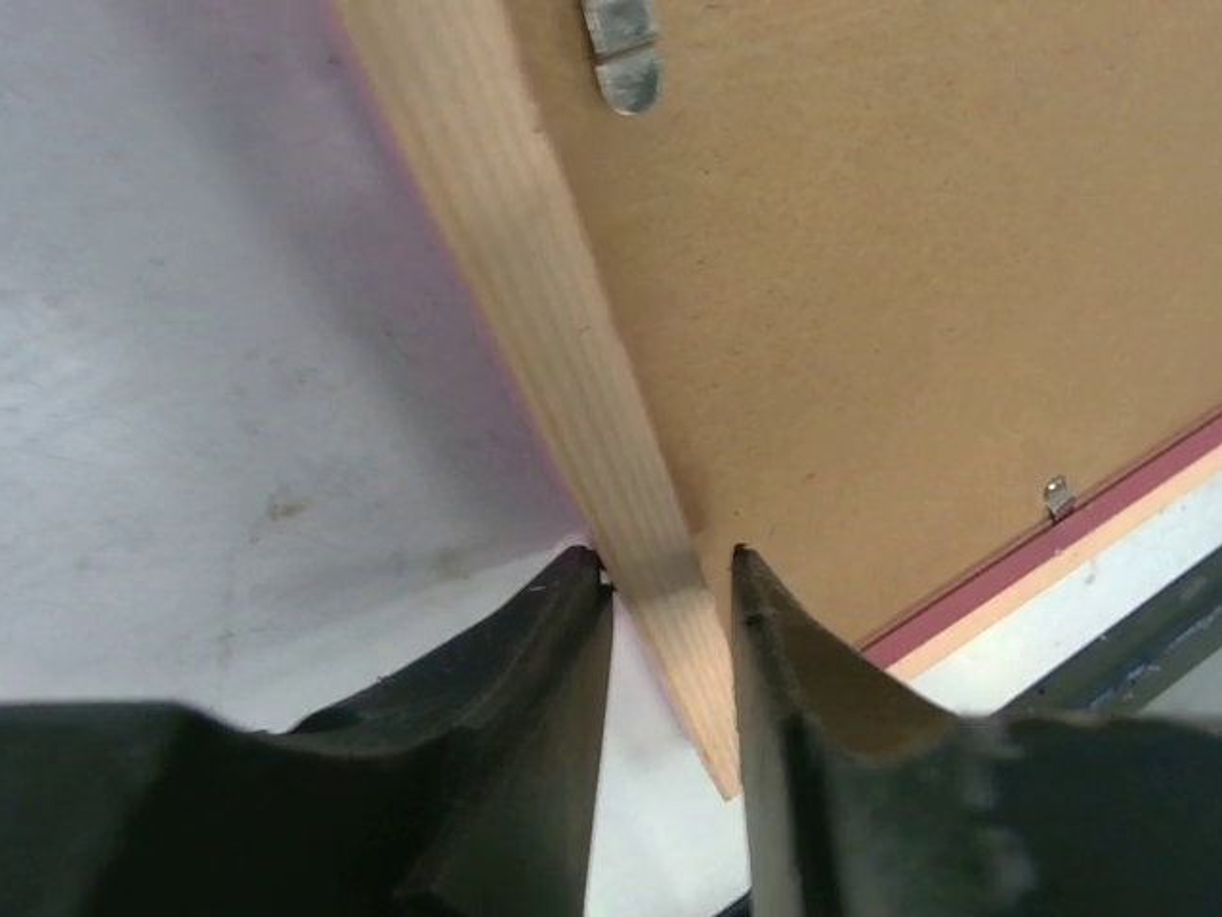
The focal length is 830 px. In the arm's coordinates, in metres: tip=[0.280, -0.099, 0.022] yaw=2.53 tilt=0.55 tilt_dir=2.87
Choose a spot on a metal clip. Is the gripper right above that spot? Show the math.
Metal clip: pixel (629, 94)
Where the gripper would land: (664, 561)
Offset right in the image ≈ 0.004 m
Offset up in the image ≈ 0.076 m
Image right, in the arm's axes = (cos(yaw), sin(yaw)) = (cos(2.53), sin(2.53)) = (-0.819, 0.574)
Image up, in the arm's axes = (-sin(yaw), cos(yaw)) = (-0.574, -0.819)
Move = offset right × image right + offset up × image up = 0.004 × (-0.819, 0.574) + 0.076 × (-0.574, -0.819) = (-0.047, -0.060) m
Goal = tip + move = (0.280, -0.099) + (-0.047, -0.060) = (0.233, -0.159) m
Length of the move = √((-0.047)² + (-0.060)²) = 0.076 m
Lined up (within 0.02 m)? 0.076 ≥ 0.02, so no
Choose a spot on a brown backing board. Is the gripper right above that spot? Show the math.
Brown backing board: pixel (982, 224)
Where the gripper would land: (664, 561)
Offset right in the image ≈ 0.078 m
Offset up in the image ≈ 0.042 m
Image right, in the arm's axes = (cos(yaw), sin(yaw)) = (cos(2.53), sin(2.53)) = (-0.819, 0.574)
Image up, in the arm's axes = (-sin(yaw), cos(yaw)) = (-0.574, -0.819)
Move = offset right × image right + offset up × image up = 0.078 × (-0.819, 0.574) + 0.042 × (-0.574, -0.819) = (-0.088, 0.010) m
Goal = tip + move = (0.280, -0.099) + (-0.088, 0.010) = (0.192, -0.089) m
Length of the move = √((-0.088)² + 0.010²) = 0.089 m
Lined up (within 0.02 m)? 0.089 ≥ 0.02, so no
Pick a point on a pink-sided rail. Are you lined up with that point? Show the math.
Pink-sided rail: pixel (1196, 444)
Where the gripper would land: (664, 561)
Offset right in the image ≈ 0.195 m
Offset up in the image ≈ -0.056 m, after correcting for the viewing angle (in raw pixels, the point is above the landing spot)
Image right, in the arm's axes = (cos(yaw), sin(yaw)) = (cos(2.53), sin(2.53)) = (-0.819, 0.574)
Image up, in the arm's axes = (-sin(yaw), cos(yaw)) = (-0.574, -0.819)
Move = offset right × image right + offset up × image up = 0.195 × (-0.819, 0.574) + (-0.056) × (-0.574, -0.819) = (-0.128, 0.158) m
Goal = tip + move = (0.280, -0.099) + (-0.128, 0.158) = (0.152, 0.059) m
Length of the move = √((-0.128)² + 0.158²) = 0.203 m
Lined up (within 0.02 m)? 0.203 ≥ 0.02, so no
